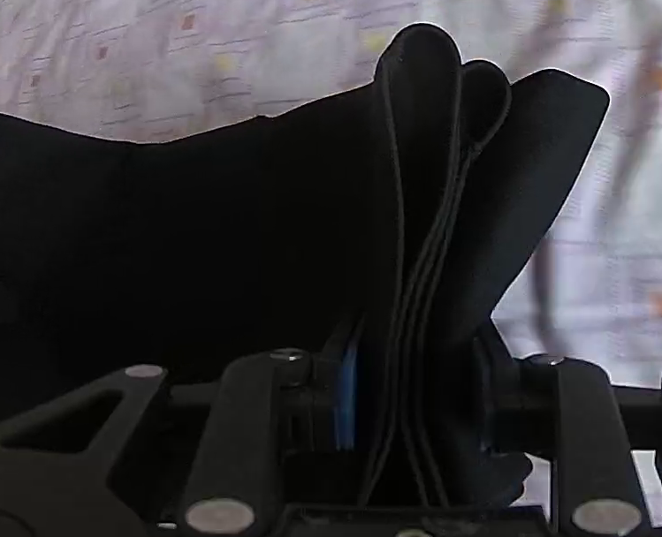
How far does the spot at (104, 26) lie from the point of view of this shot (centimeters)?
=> 42.6
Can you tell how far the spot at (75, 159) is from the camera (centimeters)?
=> 30.4
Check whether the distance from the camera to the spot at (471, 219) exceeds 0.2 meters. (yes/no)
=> no
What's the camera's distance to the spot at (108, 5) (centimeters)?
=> 43.3
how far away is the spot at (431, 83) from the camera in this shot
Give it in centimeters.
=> 15.0
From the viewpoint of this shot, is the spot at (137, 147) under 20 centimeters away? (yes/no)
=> no
